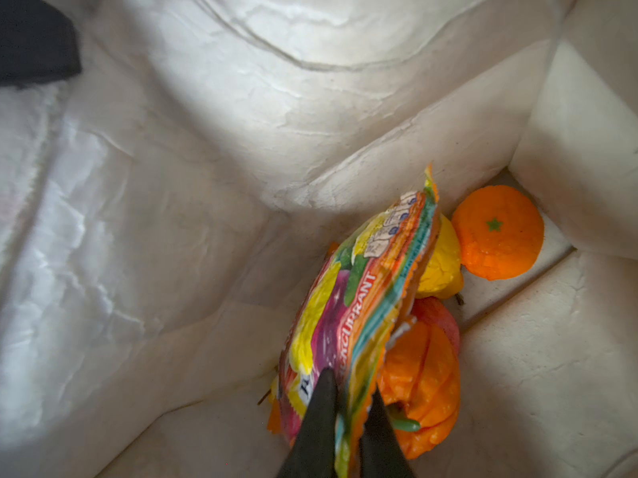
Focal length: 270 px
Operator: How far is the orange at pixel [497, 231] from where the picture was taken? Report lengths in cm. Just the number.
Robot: 18.9
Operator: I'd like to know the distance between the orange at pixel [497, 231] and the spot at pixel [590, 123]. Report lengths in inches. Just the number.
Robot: 3.4
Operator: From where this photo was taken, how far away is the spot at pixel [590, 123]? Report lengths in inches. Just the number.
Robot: 4.5
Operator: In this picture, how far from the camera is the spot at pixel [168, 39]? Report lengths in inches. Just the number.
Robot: 3.5
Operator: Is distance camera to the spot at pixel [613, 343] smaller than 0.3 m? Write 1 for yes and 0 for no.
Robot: 1
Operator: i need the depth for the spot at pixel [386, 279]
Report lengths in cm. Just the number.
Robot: 8.8
